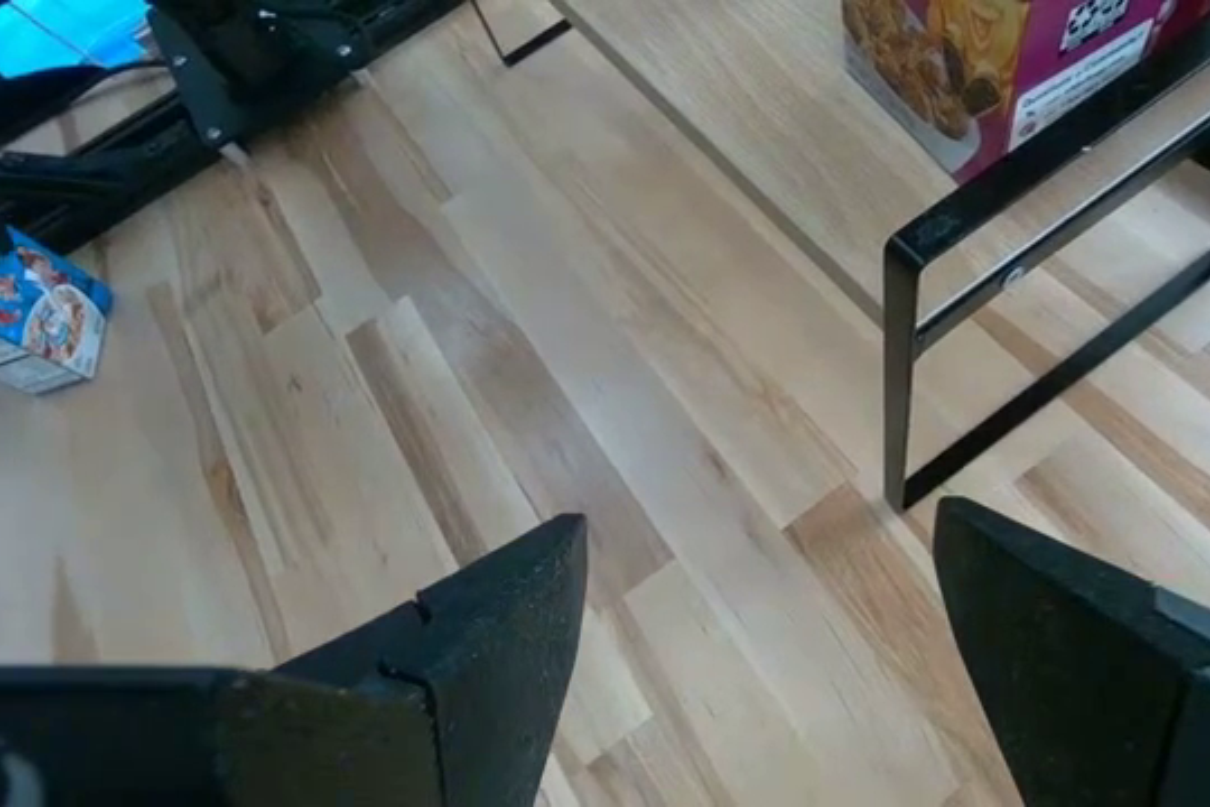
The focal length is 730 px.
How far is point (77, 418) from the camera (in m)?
0.45
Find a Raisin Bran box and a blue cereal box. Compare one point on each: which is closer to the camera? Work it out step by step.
Raisin Bran box: at (978, 68), depth ≈ 16.3 cm
Blue cereal box: at (36, 305), depth ≈ 42.6 cm
Compare the depths: 16.3 < 42.6
Answer: Raisin Bran box
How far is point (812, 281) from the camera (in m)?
0.37
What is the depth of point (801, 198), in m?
0.21
